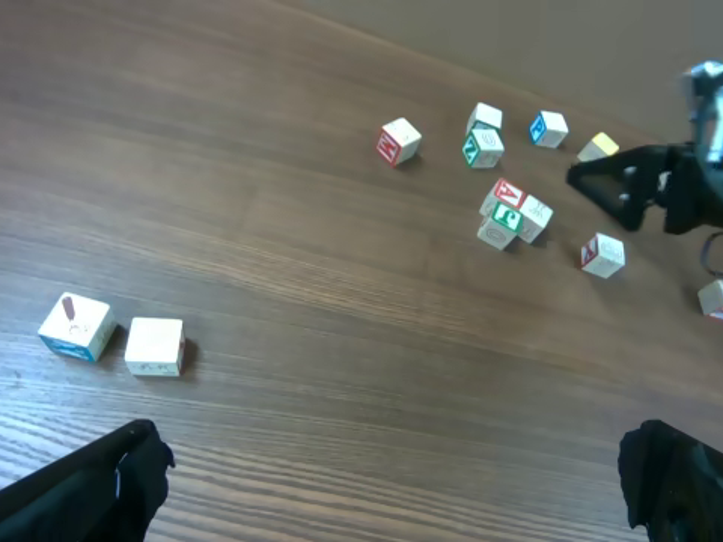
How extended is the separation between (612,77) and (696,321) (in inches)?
12.50

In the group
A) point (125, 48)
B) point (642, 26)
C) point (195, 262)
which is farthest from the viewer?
point (642, 26)

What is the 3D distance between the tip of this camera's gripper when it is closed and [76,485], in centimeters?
5.3

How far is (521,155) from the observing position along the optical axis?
55.0cm

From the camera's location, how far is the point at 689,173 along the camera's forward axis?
342mm

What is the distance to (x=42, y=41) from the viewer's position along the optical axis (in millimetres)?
466

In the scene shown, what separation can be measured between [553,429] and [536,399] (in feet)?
0.088

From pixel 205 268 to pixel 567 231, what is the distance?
1.189ft

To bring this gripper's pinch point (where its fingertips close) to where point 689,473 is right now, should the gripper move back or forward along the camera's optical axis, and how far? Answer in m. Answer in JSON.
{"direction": "back", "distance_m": 0.021}

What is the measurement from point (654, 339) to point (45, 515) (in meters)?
0.516

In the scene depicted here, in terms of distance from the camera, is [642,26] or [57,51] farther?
[642,26]

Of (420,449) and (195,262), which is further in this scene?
(195,262)

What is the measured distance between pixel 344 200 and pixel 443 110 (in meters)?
0.192

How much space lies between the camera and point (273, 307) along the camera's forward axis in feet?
1.264

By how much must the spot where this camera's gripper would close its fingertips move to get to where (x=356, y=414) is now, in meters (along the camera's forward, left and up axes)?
(0.263, 0.010, -0.071)

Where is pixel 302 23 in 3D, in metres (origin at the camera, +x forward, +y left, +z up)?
(0.572, 0.068, 0.287)

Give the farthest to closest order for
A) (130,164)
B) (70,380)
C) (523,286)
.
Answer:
1. (523,286)
2. (130,164)
3. (70,380)

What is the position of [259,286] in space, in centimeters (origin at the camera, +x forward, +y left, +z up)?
(39.2, 7.9, -1.2)

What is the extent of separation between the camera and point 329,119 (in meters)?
0.503

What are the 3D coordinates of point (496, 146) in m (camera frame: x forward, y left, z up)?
(0.501, -0.141, 0.130)

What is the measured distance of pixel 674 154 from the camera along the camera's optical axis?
1.132ft

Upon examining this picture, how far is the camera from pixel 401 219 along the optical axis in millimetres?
461

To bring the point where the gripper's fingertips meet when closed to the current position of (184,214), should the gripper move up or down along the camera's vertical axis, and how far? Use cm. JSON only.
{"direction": "up", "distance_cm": 8.0}

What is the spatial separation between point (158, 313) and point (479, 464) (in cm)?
26.0

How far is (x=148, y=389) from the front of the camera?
33.6cm

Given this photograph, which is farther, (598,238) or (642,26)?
(642,26)

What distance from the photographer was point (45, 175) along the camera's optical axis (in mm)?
398
